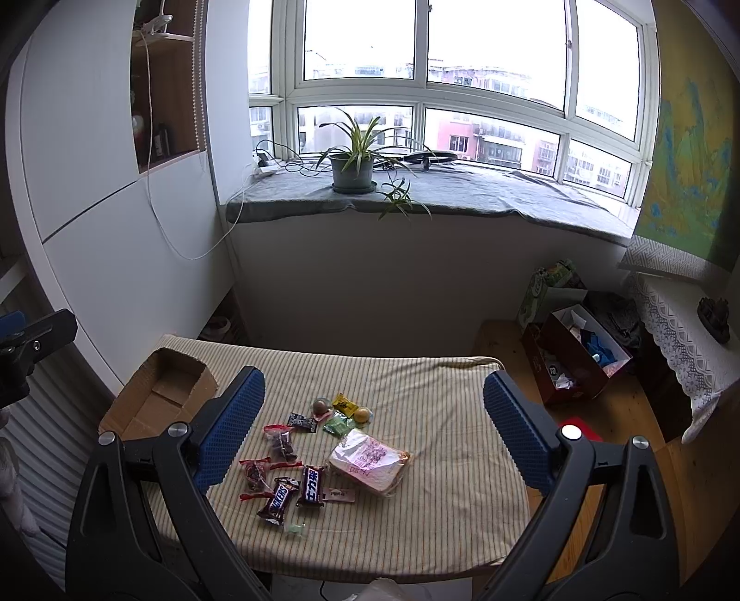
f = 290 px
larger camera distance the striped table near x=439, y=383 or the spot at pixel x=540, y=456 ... the striped table near x=439, y=383
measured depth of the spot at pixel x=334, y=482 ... 37.1 cm
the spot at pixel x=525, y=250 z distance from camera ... 85.7 cm
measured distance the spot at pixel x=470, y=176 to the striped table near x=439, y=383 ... 100.2 cm
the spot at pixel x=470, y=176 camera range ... 116.8 cm
